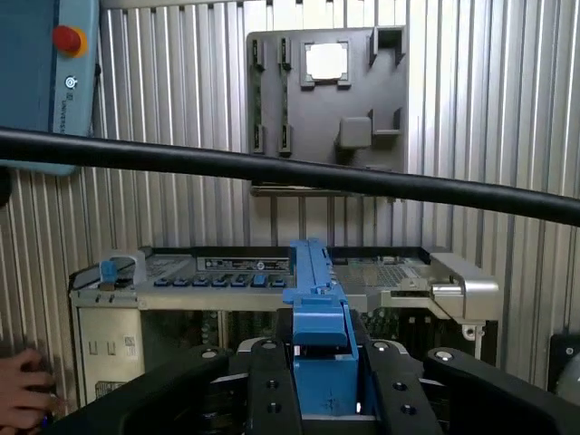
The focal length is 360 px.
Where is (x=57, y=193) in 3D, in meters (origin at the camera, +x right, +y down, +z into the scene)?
(-0.344, -0.041, 0.524)

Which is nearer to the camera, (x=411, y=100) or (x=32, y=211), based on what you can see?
(x=411, y=100)

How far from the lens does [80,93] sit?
46.2 centimetres

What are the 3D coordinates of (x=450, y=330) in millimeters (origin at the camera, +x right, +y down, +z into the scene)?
(192, 130, 423)

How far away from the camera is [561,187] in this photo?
46.2cm

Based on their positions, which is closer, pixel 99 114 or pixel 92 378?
pixel 92 378

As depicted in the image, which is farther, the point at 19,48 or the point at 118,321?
the point at 19,48

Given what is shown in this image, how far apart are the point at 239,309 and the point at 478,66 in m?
0.420

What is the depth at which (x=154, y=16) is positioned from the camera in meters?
0.480

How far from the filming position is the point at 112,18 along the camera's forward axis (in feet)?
1.583

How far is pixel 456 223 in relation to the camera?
1.569 ft

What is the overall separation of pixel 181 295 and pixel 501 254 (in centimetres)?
41.3

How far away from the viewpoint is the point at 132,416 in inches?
3.04

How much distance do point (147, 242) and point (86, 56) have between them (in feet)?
0.839

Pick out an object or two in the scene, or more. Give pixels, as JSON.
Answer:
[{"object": "black cable", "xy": [271, 168]}]

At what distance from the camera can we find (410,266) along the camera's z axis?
42.6cm

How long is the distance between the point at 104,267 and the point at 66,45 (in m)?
0.290

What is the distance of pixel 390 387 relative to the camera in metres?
0.086
